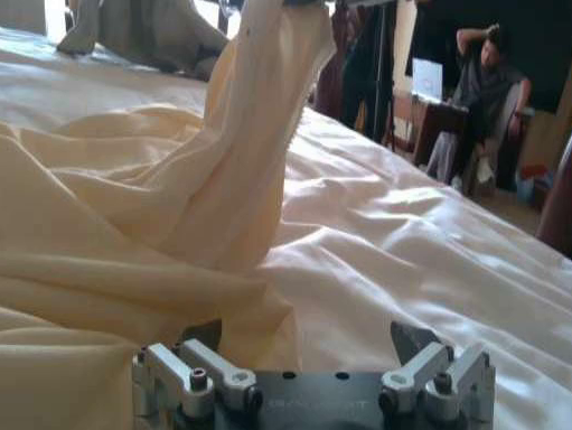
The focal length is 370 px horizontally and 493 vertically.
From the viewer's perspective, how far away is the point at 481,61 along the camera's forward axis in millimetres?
3292

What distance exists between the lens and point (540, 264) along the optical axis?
452 mm

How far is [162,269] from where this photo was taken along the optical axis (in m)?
0.190

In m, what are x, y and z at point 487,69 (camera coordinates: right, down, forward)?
(1.852, -1.000, 3.293)

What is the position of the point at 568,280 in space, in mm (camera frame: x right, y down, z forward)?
(343, 60, 436)

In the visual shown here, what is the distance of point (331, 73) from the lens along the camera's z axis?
141.6cm

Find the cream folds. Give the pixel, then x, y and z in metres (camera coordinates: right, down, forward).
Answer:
(72,274), at (-0.101, 0.021, 0.173)

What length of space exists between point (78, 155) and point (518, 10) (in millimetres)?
4461

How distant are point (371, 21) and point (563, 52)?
2601 mm

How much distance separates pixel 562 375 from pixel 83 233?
13.50 inches

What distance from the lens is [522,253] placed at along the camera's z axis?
46.7cm

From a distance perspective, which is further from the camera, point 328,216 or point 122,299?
point 328,216

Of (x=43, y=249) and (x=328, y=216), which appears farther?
(x=328, y=216)

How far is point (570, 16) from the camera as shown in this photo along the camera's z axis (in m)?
3.715

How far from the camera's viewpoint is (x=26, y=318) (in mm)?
156

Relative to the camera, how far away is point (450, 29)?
356.7 cm

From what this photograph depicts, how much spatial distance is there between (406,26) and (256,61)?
4.683 meters

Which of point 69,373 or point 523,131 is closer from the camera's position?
point 69,373
